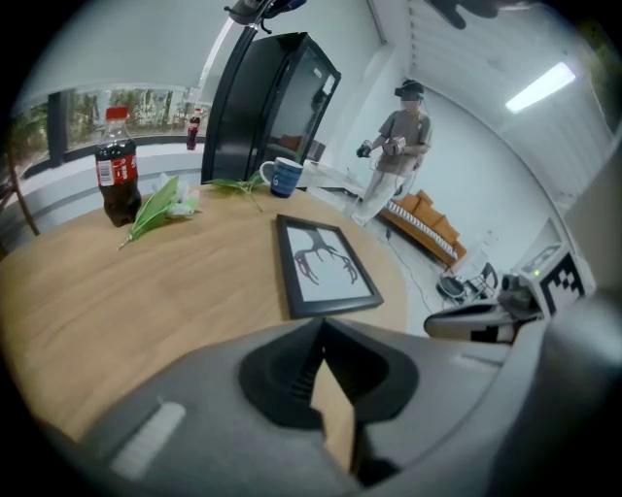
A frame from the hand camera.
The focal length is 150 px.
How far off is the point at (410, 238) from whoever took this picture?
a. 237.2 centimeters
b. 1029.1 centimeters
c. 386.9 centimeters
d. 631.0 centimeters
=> a
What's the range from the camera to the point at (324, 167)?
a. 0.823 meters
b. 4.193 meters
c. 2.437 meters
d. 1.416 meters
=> d
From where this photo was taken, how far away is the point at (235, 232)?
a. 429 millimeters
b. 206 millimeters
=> b
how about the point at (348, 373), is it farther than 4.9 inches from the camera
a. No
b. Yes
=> a
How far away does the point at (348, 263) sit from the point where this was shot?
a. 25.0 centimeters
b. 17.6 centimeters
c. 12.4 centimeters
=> a
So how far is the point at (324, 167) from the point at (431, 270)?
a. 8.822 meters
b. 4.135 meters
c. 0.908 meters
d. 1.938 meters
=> d
